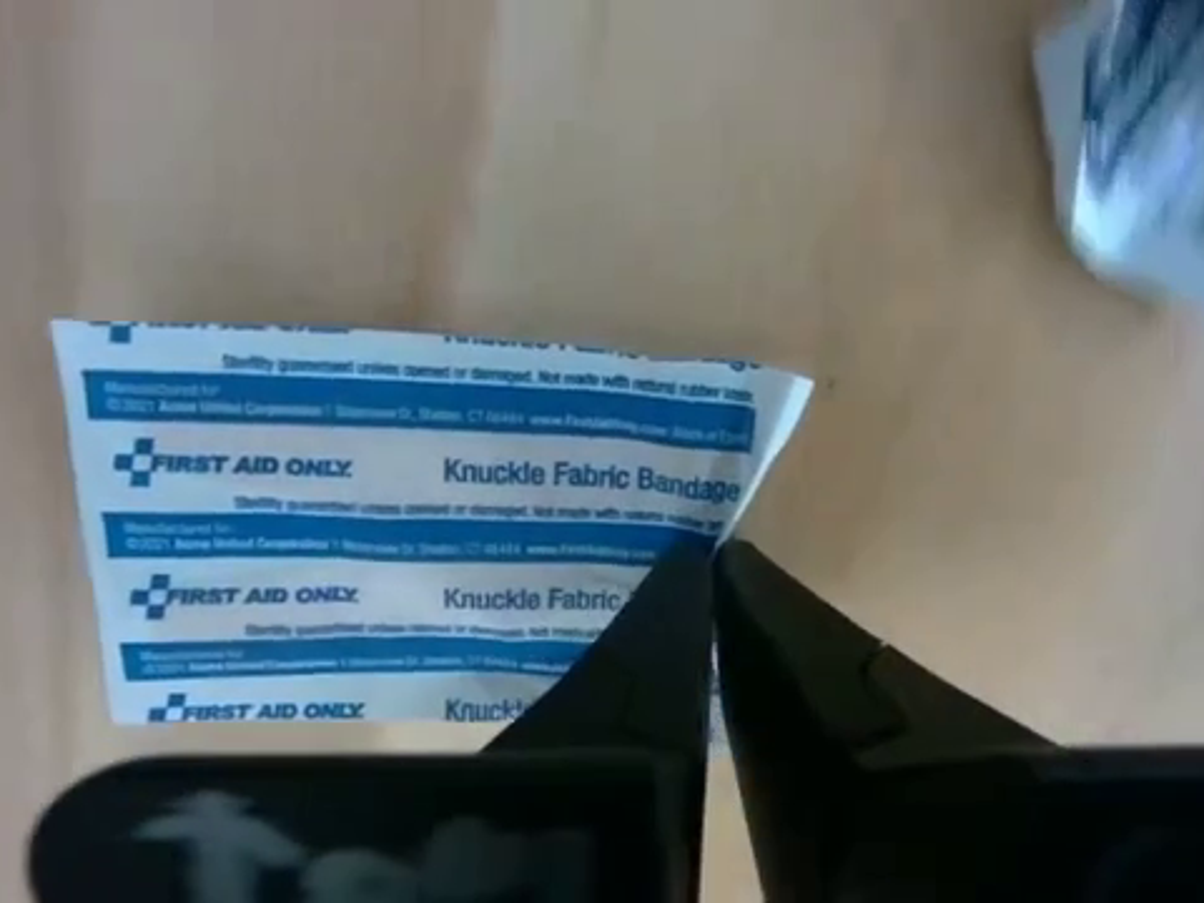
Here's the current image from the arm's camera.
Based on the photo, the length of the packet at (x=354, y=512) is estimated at 3.0 inches.
